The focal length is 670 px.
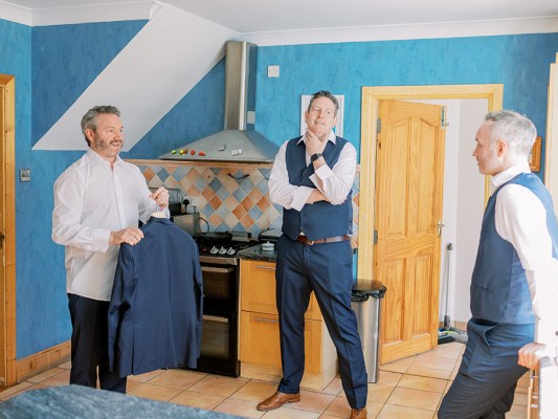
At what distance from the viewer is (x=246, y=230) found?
506 centimetres

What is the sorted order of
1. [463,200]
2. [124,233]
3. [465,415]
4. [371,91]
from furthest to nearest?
[463,200]
[371,91]
[124,233]
[465,415]

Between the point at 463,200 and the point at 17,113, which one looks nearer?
the point at 17,113

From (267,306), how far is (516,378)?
2155 mm

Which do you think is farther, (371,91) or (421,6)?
(371,91)

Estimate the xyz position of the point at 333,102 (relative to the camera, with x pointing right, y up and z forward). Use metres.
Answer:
(0.30, 0.59, 3.71)

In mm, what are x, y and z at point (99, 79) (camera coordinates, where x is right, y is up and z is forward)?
(-1162, 846, 4372)

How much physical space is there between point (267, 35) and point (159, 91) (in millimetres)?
892

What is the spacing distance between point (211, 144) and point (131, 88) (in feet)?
2.25

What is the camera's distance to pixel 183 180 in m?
5.19

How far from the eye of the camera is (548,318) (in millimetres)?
2213

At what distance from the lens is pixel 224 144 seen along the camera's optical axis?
15.0 ft

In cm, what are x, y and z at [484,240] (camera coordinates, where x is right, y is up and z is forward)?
(76, -11, 250)

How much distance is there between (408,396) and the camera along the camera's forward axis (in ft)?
14.1

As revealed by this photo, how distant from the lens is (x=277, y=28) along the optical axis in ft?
15.8

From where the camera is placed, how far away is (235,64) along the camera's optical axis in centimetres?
489

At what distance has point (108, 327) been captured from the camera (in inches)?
120

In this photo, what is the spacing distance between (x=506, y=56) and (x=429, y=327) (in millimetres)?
2153

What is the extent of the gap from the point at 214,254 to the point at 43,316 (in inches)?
51.5

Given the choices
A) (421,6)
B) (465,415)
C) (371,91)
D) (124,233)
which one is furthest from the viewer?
(371,91)

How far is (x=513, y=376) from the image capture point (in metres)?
2.49

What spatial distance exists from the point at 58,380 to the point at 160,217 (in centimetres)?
191
